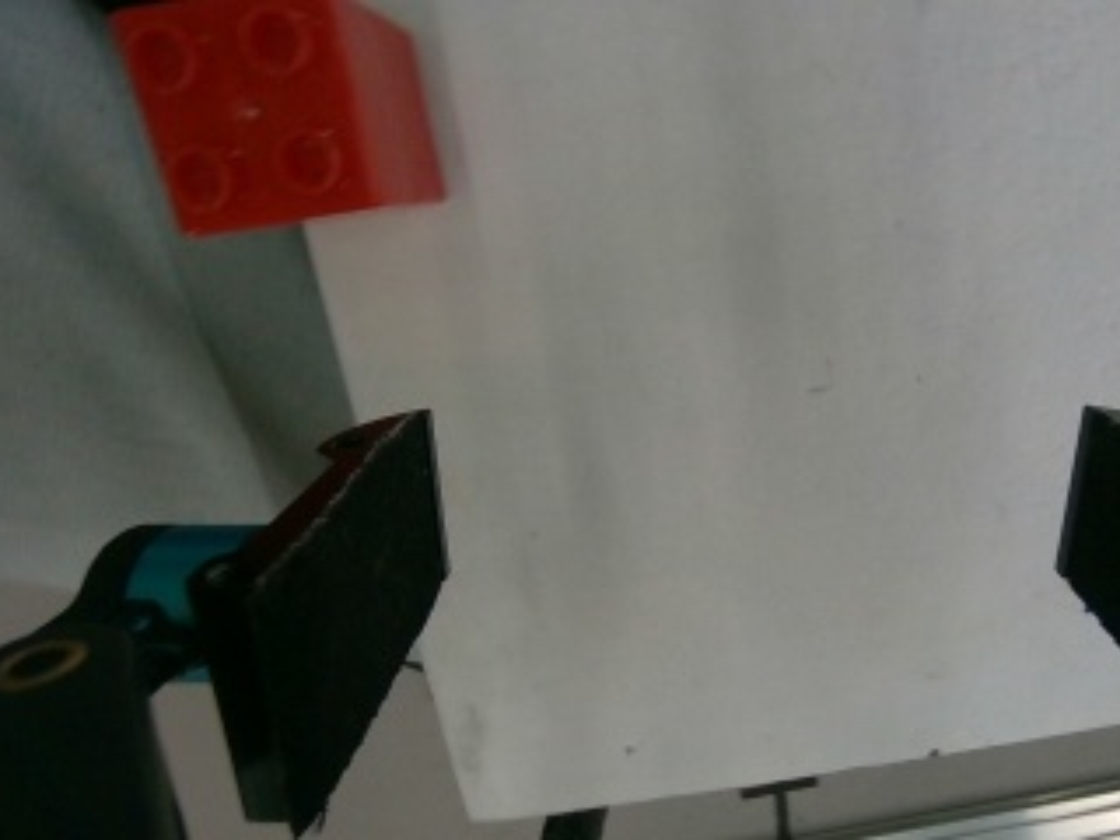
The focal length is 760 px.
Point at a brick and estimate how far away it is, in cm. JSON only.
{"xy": [267, 106], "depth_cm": 10.8}
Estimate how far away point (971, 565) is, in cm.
18.5
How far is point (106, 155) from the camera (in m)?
0.21
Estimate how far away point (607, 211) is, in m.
0.15
